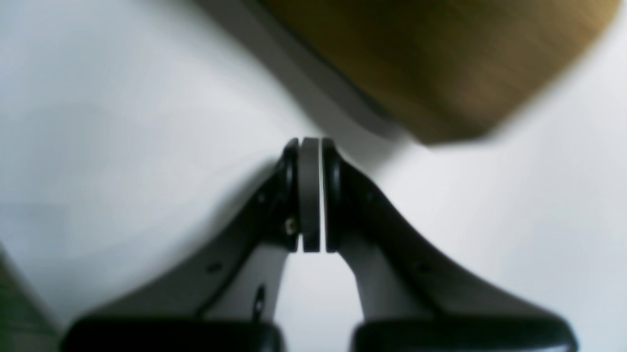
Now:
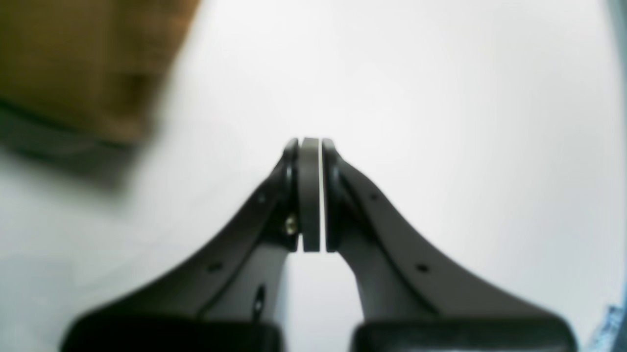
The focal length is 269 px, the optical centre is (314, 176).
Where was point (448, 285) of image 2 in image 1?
on the gripper
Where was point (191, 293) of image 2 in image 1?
on the gripper
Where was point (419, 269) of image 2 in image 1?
on the gripper
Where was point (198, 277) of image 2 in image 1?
on the gripper
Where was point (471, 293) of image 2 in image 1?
on the gripper
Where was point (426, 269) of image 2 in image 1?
on the gripper
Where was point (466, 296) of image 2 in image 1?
on the gripper
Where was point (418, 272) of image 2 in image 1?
on the gripper
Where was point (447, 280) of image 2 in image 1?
on the gripper
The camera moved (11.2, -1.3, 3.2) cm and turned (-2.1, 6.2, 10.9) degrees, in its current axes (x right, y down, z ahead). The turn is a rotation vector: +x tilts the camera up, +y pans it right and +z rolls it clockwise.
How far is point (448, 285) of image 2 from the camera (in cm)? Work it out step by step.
In image 1: it moves with the camera, so can't triangulate
Depth by eye ≈ 5.3 cm
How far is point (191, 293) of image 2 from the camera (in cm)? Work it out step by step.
In image 1: it moves with the camera, so can't triangulate
Depth by eye ≈ 5.2 cm
